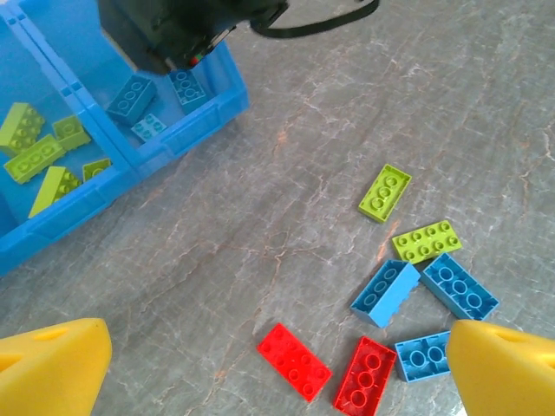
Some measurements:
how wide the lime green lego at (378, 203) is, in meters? Looks like 0.03 m.
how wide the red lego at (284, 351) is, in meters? Looks like 0.03 m.
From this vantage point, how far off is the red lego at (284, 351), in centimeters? That's 30 cm.
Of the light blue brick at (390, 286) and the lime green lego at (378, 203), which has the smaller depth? The light blue brick is closest.
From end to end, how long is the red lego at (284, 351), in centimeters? That's around 6 cm.
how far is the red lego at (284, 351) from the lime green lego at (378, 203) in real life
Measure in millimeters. Looks like 182 mm.
